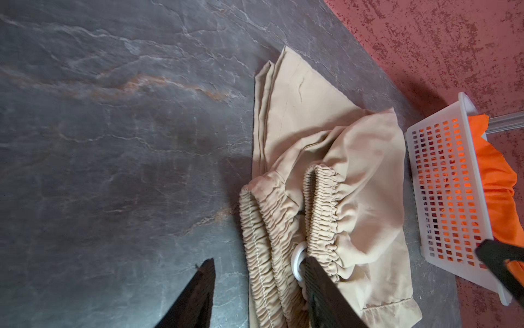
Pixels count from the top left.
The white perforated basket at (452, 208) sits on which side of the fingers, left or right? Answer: Right for the white perforated basket at (452, 208).
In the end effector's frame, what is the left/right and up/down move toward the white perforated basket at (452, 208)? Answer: Shift 0.364 meters right and 0.139 meters down.
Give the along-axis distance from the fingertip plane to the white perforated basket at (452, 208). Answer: Estimated 0.207 meters.
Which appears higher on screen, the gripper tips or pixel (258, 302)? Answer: In the shot, the gripper tips appear higher than pixel (258, 302).
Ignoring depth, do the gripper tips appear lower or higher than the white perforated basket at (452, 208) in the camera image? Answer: In the camera image, the gripper tips appear lower than the white perforated basket at (452, 208).
